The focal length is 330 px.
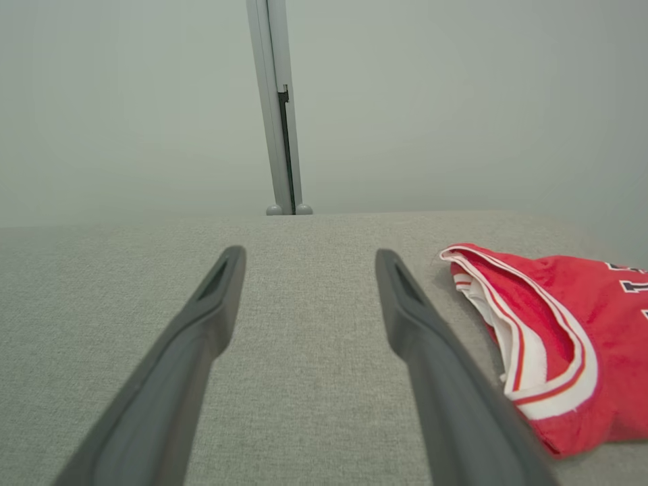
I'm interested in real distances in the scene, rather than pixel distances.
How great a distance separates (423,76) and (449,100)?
0.223ft

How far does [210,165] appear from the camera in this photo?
28.19 inches

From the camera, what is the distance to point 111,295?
0.32m

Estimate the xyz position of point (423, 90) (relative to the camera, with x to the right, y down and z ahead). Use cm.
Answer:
(18.4, -28.2, 60.9)

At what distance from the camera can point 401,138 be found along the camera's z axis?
659 mm

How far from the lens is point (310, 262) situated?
1.150 ft

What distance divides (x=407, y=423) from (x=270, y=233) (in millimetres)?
273

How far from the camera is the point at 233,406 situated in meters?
0.22

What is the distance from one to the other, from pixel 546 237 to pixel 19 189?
1.11m

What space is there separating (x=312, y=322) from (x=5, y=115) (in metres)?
0.88

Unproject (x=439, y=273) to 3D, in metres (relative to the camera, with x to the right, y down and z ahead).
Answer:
(0.112, 0.030, 0.326)

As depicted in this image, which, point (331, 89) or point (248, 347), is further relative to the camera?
point (331, 89)

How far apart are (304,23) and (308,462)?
0.63m

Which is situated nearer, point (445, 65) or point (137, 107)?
point (445, 65)

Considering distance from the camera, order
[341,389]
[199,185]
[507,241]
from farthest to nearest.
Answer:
[199,185]
[507,241]
[341,389]

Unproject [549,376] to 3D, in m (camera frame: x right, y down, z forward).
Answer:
(0.136, 0.081, 0.200)

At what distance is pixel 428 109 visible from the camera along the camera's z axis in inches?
24.63

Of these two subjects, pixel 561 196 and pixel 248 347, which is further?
pixel 561 196

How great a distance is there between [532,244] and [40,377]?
1.582ft

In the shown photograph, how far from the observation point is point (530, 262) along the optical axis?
294mm

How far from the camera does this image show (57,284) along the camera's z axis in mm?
340

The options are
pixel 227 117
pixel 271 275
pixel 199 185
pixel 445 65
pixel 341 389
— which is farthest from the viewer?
pixel 199 185

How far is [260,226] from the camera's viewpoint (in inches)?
17.32
